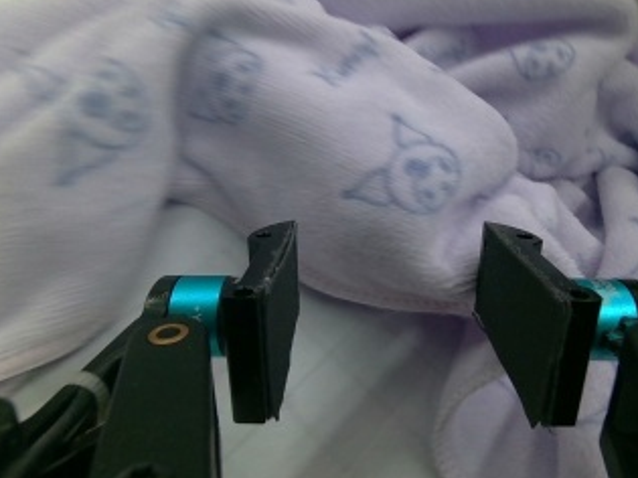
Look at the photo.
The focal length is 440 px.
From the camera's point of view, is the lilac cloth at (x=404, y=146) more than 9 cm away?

Yes

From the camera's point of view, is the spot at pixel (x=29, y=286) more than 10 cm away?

Yes

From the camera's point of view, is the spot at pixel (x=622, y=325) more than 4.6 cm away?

Yes

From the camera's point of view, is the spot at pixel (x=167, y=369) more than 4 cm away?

Yes

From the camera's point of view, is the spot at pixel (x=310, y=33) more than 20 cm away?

No

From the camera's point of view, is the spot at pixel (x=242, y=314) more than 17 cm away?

No

